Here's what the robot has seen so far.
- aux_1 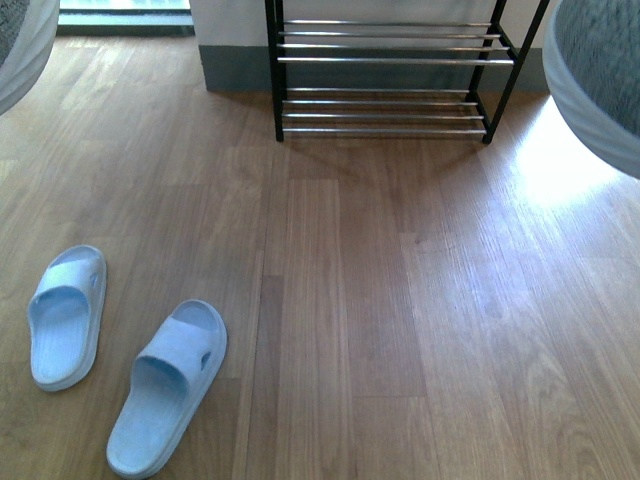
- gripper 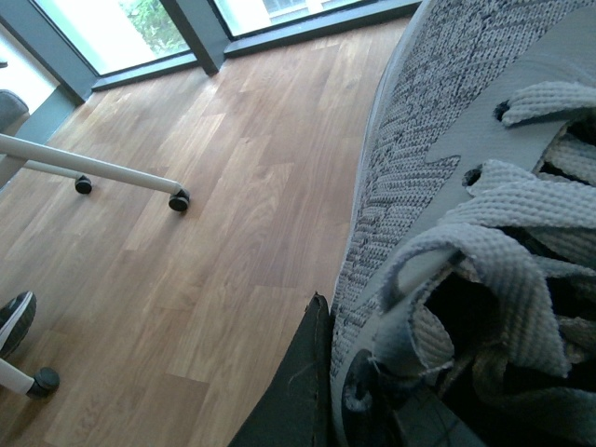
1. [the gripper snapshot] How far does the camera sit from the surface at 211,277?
79.8 centimeters
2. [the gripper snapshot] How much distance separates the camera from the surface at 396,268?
6.4 centimeters
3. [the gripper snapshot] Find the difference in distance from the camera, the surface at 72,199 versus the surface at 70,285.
33.4 centimeters
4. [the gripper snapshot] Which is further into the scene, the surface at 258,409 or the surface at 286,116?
The surface at 286,116
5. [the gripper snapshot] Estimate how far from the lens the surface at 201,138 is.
118.8 centimeters
